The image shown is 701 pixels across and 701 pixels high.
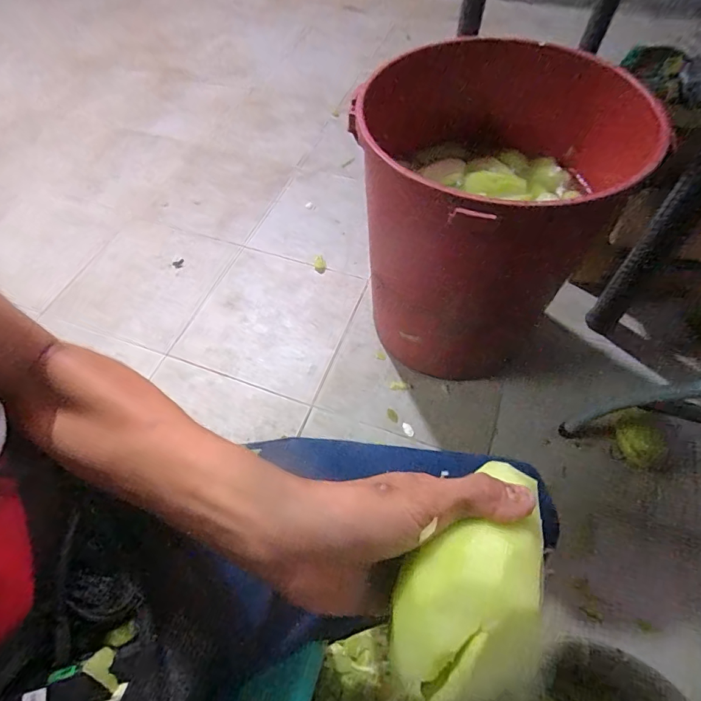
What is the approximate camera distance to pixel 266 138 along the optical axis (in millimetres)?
1507

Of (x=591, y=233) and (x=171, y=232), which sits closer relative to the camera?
(x=591, y=233)

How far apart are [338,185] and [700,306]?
101.6 centimetres

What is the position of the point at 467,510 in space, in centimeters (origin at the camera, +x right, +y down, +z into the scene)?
(5.9, 8.1, 20.9)

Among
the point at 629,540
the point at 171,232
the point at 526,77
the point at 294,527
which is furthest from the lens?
the point at 171,232

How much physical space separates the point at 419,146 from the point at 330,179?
17.72 inches

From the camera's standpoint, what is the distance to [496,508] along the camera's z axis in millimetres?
207

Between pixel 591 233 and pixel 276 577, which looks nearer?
pixel 276 577

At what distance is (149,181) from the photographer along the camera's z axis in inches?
53.91

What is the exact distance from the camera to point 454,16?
182.1cm

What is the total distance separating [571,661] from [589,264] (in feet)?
2.802

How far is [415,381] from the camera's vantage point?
3.205 ft

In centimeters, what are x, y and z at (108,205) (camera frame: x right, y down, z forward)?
(-78.0, -46.6, 133.7)

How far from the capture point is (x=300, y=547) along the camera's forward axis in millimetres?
204

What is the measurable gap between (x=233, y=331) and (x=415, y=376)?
0.472 metres

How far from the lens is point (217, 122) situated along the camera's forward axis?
60.52 inches

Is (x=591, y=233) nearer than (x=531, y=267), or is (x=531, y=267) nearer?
(x=591, y=233)

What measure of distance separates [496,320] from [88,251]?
122.1cm

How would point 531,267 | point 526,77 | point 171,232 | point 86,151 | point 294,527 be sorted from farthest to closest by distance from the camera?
point 86,151, point 171,232, point 531,267, point 526,77, point 294,527

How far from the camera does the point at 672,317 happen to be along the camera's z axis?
100.7cm

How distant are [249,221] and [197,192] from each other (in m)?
0.233

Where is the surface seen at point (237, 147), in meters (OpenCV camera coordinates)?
(-0.406, -0.726, 1.483)

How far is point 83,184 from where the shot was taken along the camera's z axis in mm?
1376
